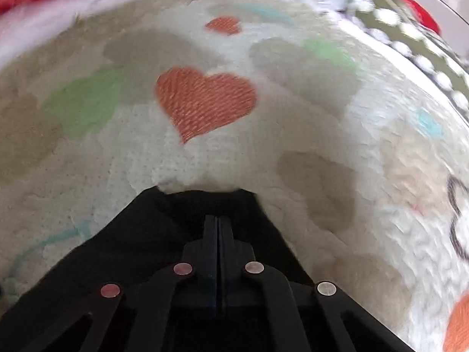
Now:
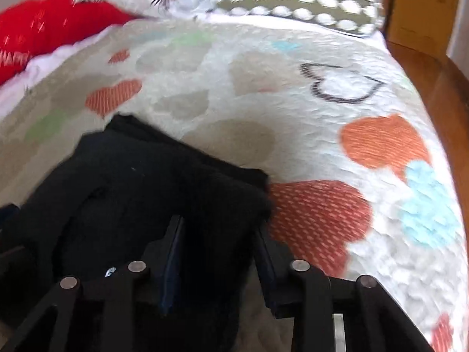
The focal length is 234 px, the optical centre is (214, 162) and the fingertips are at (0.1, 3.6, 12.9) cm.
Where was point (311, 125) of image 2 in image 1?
[437, 294]
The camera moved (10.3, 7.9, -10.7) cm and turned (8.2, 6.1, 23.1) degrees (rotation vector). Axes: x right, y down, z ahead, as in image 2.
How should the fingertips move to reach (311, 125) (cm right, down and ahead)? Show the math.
Match in image 1: (437, 294)
Lens distortion: too large to triangulate
Depth ≈ 21.5 cm
Right of the camera ≈ 9.5 cm
Down from the camera ≈ -3.6 cm
Offset = (right, down, depth) - fingertips = (9.5, -3.6, 21.5) - (0.1, 3.6, 12.9) = (9.4, -7.2, 8.6) cm
Is that point where the fingertips would close? no
